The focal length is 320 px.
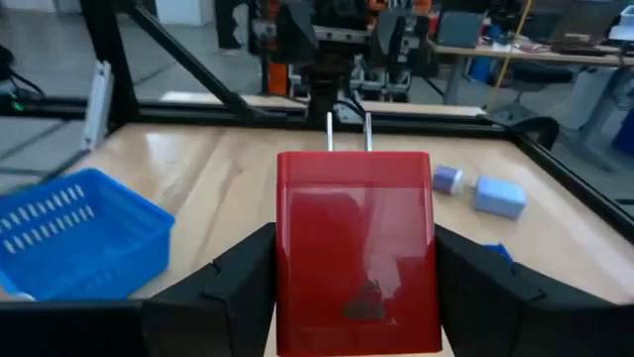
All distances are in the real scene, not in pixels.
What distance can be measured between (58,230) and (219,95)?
1.074ft

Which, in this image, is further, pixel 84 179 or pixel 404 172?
pixel 84 179

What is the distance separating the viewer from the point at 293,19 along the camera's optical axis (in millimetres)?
279

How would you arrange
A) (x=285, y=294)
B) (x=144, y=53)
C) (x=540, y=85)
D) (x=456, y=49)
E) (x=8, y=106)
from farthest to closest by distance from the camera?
(x=144, y=53) → (x=540, y=85) → (x=456, y=49) → (x=8, y=106) → (x=285, y=294)

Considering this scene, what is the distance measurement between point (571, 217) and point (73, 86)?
3420 mm

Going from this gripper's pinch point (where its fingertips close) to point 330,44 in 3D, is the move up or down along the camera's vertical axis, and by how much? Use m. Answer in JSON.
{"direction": "up", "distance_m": 0.160}

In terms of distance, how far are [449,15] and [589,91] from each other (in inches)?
59.02

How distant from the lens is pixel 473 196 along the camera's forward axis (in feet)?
1.424

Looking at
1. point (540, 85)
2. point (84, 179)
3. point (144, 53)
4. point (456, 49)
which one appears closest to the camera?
point (84, 179)

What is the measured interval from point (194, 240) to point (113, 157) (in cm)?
24.6

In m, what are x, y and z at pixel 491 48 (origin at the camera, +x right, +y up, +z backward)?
(1.078, 0.816, -1.981)

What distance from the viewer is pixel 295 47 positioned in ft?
0.952

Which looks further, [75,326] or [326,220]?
[326,220]

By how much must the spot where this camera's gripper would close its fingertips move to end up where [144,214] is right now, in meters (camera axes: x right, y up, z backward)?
(-0.177, -0.016, -0.194)

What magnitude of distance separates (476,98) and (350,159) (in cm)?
341.6

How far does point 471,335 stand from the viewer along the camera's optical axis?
0.074 meters

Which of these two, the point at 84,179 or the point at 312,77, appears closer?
the point at 84,179

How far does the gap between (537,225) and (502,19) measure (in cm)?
273.6

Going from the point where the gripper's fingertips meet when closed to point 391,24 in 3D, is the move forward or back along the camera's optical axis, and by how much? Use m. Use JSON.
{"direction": "forward", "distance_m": 0.189}

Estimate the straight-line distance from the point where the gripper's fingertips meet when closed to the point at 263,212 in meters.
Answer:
0.287

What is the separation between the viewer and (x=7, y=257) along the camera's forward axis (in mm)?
294

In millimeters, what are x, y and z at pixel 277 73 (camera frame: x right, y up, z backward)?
(-317, 805, -2451)

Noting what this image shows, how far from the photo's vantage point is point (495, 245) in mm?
334

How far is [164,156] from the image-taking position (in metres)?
0.485

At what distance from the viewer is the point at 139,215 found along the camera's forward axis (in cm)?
31.1

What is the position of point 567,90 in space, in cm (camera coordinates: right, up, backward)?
(209.5, 74.4, -267.5)

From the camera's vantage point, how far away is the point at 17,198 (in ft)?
0.957
